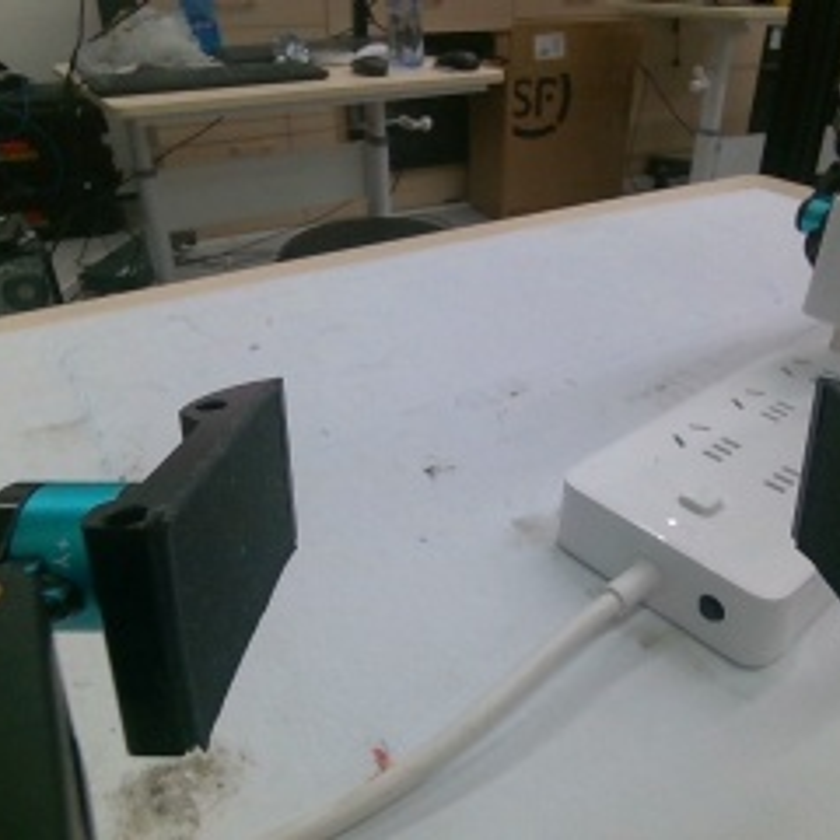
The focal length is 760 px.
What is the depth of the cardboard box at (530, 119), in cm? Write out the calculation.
Actual size ≈ 57.9 cm
Endpoints: (474, 119), (628, 119)
Size in pixels = 628 − 474 = 154 px
Depth = focal length × actual size / size in pixels = 760 × 57.9 / 154 = 285.7 cm
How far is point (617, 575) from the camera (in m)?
0.263
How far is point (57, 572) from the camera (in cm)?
7.7
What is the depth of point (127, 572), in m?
0.070
